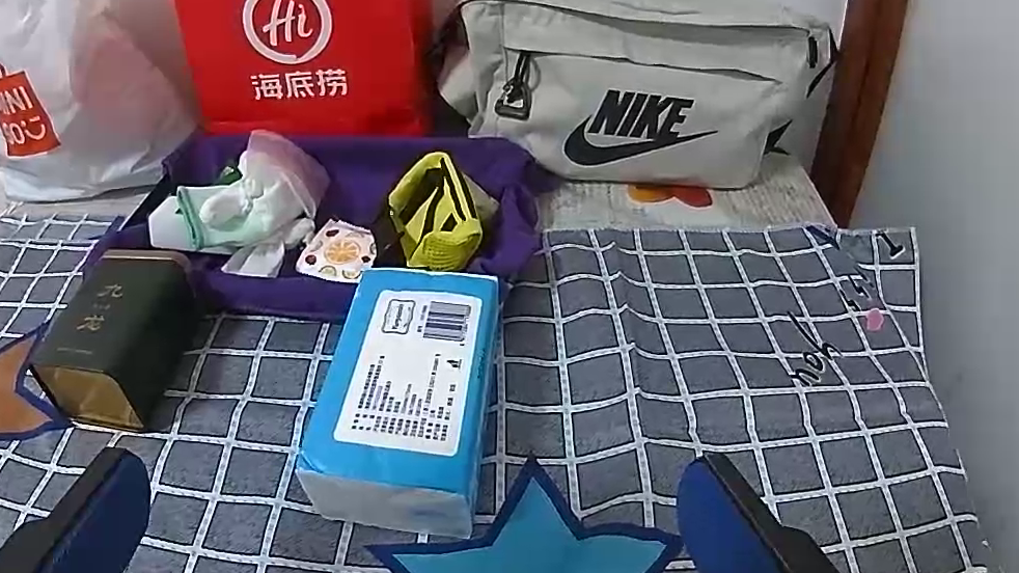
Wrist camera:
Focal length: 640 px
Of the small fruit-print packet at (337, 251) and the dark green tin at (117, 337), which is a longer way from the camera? Of the pair the small fruit-print packet at (337, 251) and the dark green tin at (117, 337), the one farther out is the small fruit-print packet.
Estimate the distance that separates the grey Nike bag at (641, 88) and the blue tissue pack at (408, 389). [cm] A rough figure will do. The distance from the grey Nike bag at (641, 88) to the blue tissue pack at (408, 389) is 35 cm.
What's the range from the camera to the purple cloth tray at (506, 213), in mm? Relative to the camera, the purple cloth tray at (506, 213) sits at a depth of 499 mm.
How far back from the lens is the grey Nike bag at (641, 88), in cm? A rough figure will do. The grey Nike bag at (641, 88) sits 52 cm from the camera.
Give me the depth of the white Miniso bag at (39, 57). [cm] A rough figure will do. The camera sees the white Miniso bag at (39, 57) at a depth of 49 cm.
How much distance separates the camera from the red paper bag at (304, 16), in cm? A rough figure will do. The red paper bag at (304, 16) is at a depth of 54 cm.
